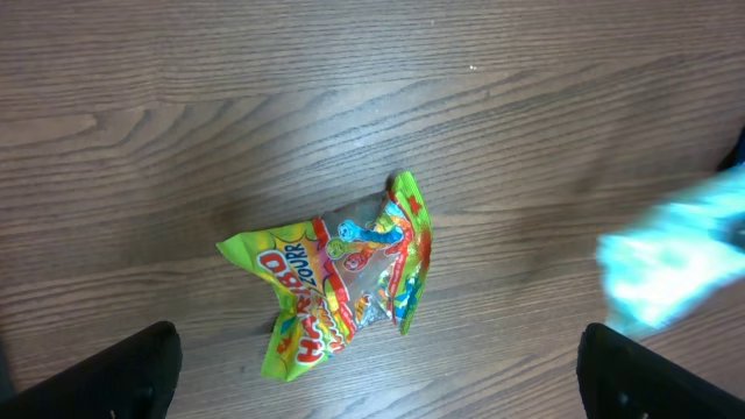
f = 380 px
Where is the colourful snack bag located at <342, 262> left-right relative to the gripper fingers, and how far? A rough figure will do. left 1 inch
Is the colourful snack bag located at <342, 262> beyond where the jaws end up after a 12 inches advance along their pointing direction? True or false? false
